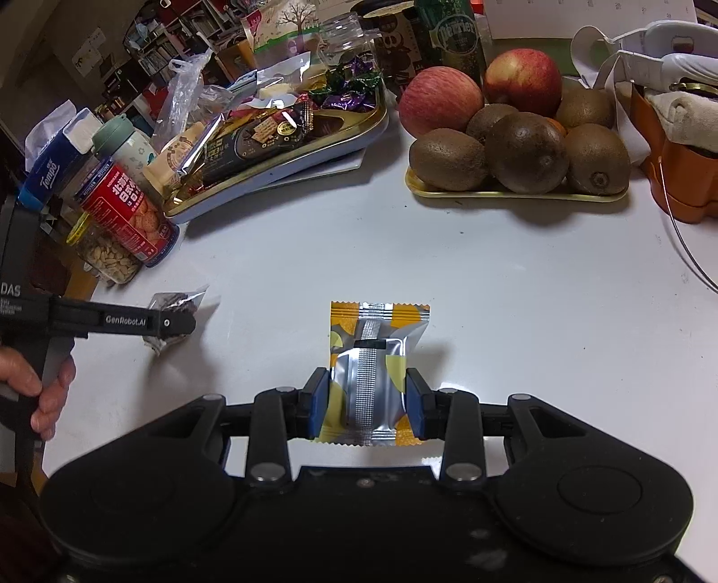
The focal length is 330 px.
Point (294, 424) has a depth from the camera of 9.6 centimetres.
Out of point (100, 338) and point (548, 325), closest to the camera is point (548, 325).
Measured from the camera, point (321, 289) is 26.2 centimetres away.
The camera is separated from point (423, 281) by 23.2 centimetres.
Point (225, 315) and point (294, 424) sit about 22.3 centimetres from each other.
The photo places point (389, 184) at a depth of 30.2 centimetres.
